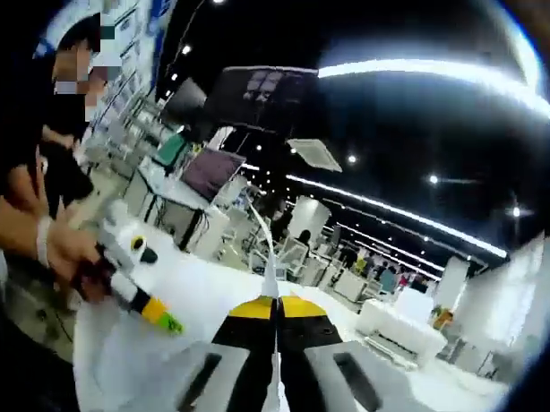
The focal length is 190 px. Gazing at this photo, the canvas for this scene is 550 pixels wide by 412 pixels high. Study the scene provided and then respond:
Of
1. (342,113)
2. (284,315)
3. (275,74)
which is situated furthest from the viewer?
(342,113)

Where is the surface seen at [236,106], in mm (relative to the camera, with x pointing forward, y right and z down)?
(784, -178, -470)

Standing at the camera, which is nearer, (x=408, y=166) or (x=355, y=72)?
(x=355, y=72)

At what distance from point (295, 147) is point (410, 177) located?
2.339 metres

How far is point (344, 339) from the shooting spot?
0.496 m

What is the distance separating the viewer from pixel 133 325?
0.177 meters

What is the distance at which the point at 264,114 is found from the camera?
714 millimetres

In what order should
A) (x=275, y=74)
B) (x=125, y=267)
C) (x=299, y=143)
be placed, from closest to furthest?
(x=125, y=267) → (x=275, y=74) → (x=299, y=143)

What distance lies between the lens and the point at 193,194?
73.8 centimetres

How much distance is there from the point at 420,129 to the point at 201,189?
2.626 meters

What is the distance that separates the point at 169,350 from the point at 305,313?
251mm

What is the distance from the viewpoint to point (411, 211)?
3.490m

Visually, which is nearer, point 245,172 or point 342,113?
point 342,113

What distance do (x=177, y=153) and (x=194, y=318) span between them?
143.4 centimetres

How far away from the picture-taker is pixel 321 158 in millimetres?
3414

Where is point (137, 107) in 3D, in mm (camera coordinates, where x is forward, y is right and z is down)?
(3510, -3666, -2686)

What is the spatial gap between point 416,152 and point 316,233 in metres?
4.669

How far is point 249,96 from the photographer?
75.7 cm

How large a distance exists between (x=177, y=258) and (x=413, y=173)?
3479 millimetres

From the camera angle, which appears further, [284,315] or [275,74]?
[275,74]

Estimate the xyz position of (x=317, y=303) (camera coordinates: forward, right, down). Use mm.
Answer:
(791, 201, 459)

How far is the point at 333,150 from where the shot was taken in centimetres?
330.4

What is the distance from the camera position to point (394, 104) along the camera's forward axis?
5.754 ft
